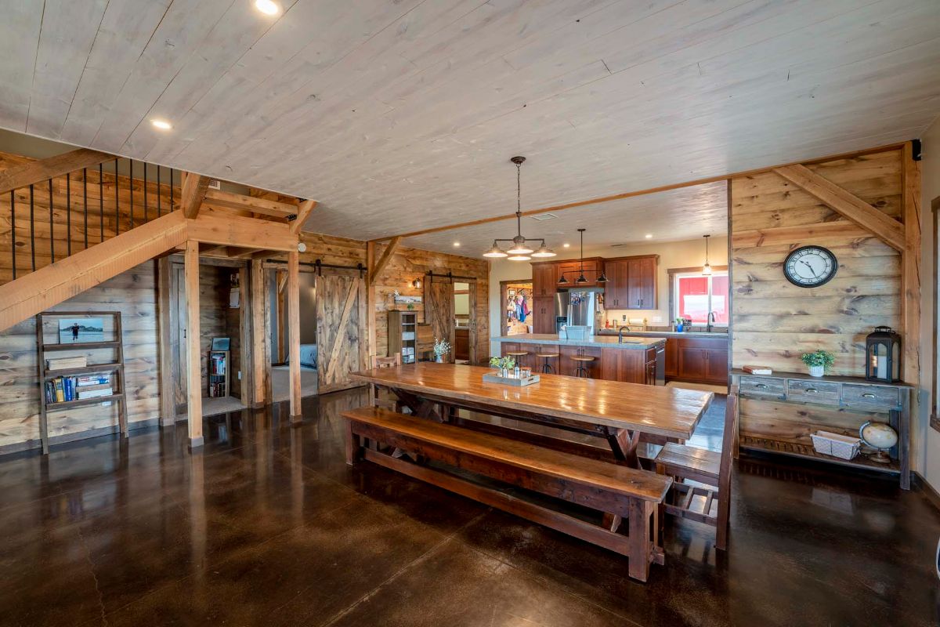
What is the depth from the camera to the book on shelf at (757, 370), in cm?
371.1
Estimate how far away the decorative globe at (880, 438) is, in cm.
323.2
